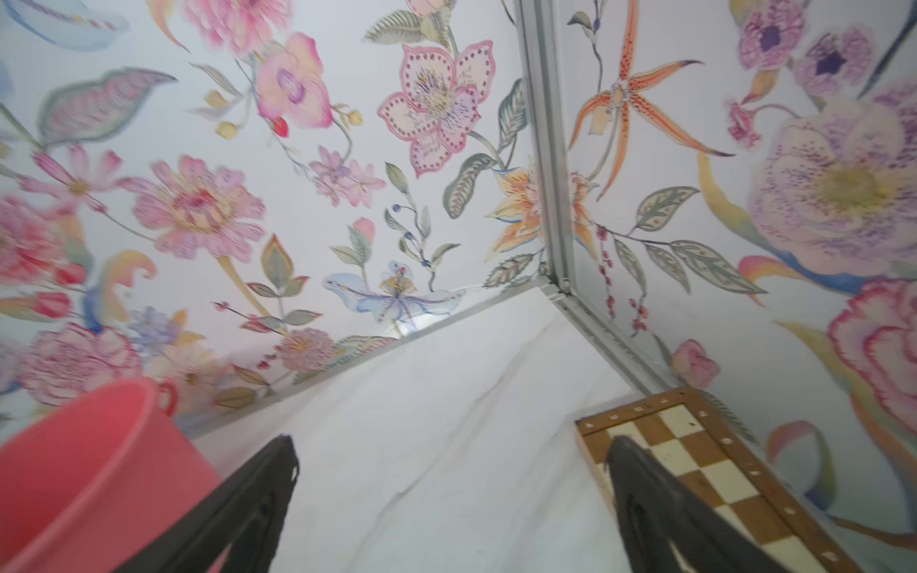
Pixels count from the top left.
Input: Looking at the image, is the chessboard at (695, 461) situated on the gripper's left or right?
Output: Right
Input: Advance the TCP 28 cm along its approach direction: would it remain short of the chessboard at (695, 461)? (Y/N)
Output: N
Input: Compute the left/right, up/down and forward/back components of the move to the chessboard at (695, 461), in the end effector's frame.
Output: Right: 20.8 cm / down: 16.4 cm / forward: 11.5 cm
